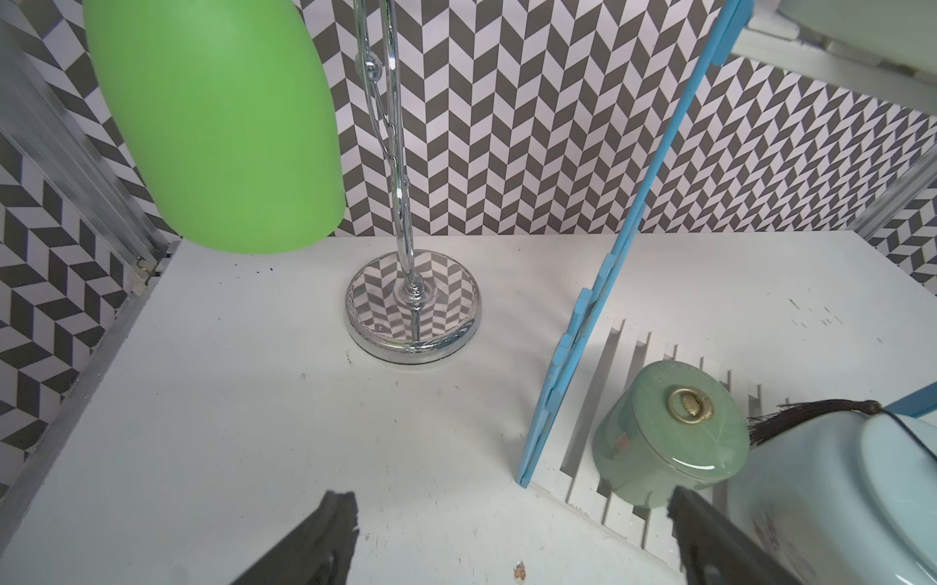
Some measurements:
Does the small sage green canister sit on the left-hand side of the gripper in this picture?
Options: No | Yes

No

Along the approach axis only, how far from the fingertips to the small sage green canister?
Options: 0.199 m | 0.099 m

0.099 m

